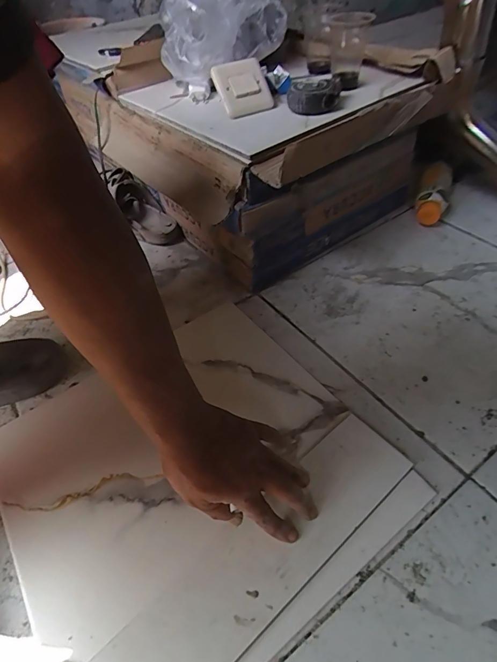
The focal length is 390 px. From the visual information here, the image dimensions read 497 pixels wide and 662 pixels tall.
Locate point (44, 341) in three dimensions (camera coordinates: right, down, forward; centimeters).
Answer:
(-30.7, 1.6, 58.1)

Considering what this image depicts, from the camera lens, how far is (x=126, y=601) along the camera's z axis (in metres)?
0.375

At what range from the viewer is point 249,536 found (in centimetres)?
39.3

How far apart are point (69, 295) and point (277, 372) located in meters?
0.327

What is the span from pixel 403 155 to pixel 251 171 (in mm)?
303

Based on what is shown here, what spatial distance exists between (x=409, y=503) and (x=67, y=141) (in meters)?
0.452

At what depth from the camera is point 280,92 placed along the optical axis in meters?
0.644

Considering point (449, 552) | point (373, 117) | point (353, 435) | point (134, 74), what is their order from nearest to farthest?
point (449, 552) → point (353, 435) → point (373, 117) → point (134, 74)

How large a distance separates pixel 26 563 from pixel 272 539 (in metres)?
0.262

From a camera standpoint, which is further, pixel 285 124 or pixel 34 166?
pixel 285 124

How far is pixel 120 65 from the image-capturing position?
0.739 m

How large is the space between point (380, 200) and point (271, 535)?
59.8 cm

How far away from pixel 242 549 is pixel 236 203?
0.444m

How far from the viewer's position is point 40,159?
8.96 inches

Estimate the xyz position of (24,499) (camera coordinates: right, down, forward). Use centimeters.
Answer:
(-25.7, 19.4, 44.5)

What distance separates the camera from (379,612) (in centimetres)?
35.9

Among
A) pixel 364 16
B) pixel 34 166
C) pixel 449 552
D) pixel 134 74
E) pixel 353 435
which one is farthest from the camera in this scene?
pixel 134 74

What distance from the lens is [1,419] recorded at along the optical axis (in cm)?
53.6

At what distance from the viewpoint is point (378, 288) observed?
64.7 cm

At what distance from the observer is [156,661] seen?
0.338 metres

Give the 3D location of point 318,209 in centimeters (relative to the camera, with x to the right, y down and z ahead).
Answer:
(11.8, -20.7, 65.7)

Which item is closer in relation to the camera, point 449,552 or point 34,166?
point 34,166

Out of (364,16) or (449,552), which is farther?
(364,16)
